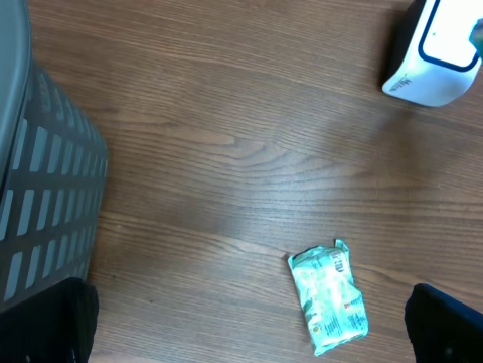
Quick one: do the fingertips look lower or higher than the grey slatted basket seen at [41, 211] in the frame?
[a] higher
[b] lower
[b] lower
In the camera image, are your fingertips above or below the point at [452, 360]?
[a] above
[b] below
[a] above
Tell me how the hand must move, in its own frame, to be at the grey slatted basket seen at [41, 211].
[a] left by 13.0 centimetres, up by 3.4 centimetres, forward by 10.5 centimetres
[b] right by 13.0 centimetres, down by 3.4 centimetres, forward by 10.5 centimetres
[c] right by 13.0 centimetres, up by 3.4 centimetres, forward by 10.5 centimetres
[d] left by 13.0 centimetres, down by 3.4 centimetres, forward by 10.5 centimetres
[d] left by 13.0 centimetres, down by 3.4 centimetres, forward by 10.5 centimetres
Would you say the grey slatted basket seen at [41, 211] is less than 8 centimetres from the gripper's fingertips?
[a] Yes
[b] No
[b] No
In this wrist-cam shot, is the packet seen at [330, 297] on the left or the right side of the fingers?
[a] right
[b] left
[a] right
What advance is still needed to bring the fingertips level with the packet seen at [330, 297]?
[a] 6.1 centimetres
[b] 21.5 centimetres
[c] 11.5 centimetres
[b] 21.5 centimetres
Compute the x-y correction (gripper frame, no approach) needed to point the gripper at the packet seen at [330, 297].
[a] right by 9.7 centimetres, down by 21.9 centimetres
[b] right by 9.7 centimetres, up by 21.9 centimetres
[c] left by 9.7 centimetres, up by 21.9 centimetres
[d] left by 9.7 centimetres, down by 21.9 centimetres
[a] right by 9.7 centimetres, down by 21.9 centimetres
